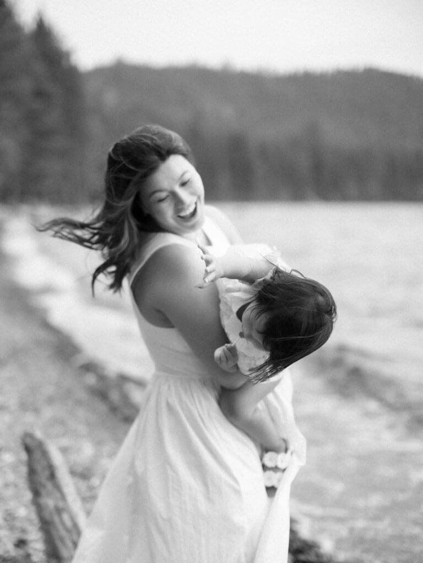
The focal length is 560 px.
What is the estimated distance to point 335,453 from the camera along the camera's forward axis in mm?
5496

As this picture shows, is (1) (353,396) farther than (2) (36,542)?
Yes

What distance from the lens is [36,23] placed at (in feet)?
107

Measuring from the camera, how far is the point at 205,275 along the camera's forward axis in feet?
5.09

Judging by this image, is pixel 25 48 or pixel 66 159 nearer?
pixel 25 48

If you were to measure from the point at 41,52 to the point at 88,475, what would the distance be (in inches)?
1333

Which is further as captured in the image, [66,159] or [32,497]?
[66,159]

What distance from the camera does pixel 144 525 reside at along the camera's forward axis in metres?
1.92

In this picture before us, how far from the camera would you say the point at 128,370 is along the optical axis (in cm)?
688

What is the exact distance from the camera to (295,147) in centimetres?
5138

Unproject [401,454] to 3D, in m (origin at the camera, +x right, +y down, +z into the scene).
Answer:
(1.87, 1.71, 5.46)

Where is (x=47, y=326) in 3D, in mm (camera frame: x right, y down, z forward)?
(-2612, 722, 8820)

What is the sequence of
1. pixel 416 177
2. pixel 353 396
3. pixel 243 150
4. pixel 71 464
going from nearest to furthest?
pixel 71 464
pixel 353 396
pixel 416 177
pixel 243 150

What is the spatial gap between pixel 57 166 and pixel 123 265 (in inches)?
1256

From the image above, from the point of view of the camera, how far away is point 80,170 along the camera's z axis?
3619 centimetres

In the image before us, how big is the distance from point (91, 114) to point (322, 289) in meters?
40.1

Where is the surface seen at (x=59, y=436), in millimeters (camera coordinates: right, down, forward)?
(-1318, 1351, 4820)

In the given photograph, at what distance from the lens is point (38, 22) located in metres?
32.4

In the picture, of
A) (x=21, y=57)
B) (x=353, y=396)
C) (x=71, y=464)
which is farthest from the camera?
(x=21, y=57)

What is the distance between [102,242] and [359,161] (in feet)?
126

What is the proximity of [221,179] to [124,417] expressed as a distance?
52.9 m

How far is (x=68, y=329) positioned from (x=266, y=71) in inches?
1517

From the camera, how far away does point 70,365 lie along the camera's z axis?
6871 millimetres
